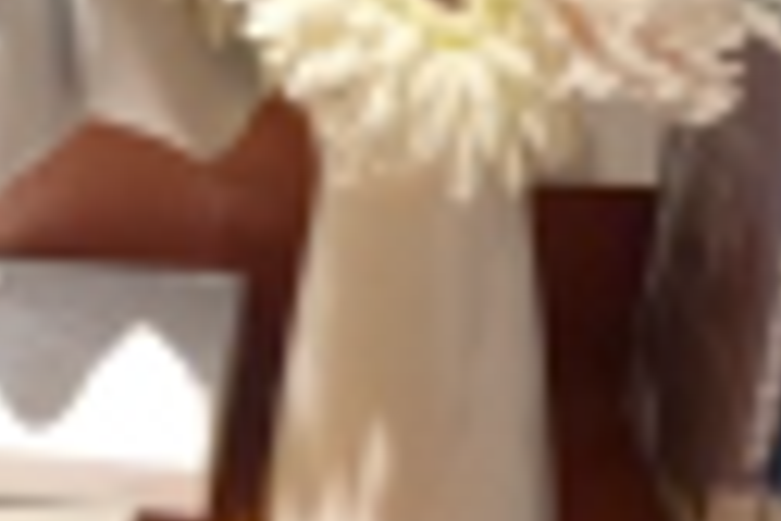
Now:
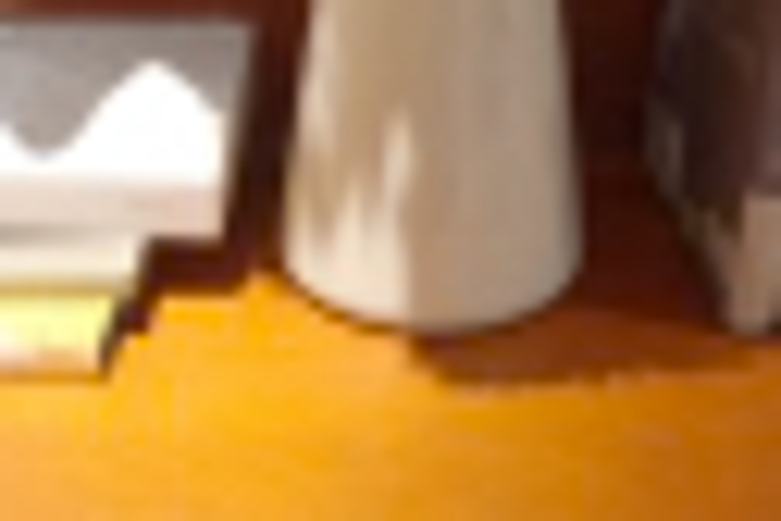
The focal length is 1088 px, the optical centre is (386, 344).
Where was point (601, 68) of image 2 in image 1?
[582, 321]
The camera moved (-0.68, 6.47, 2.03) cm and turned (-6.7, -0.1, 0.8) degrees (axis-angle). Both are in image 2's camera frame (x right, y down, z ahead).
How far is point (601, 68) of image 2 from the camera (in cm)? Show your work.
In image 1: (582, 321)
Lens distortion: too large to triangulate
Depth by eye ≈ 55.3 cm
